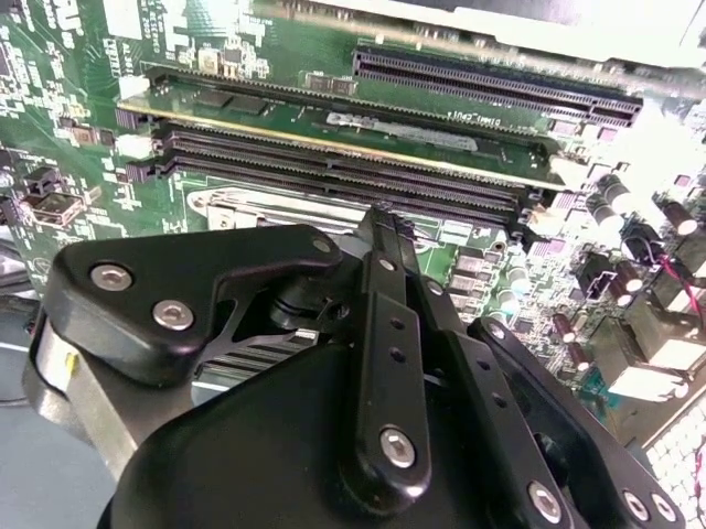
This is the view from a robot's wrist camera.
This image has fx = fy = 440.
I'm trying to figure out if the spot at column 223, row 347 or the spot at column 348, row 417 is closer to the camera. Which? The spot at column 348, row 417 is the nearer one.
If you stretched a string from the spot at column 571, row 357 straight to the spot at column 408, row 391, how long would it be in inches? Best guess: 6 in.
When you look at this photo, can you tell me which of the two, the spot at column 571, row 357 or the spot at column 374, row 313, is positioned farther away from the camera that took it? It would be the spot at column 571, row 357.
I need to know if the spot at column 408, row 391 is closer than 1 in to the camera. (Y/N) N
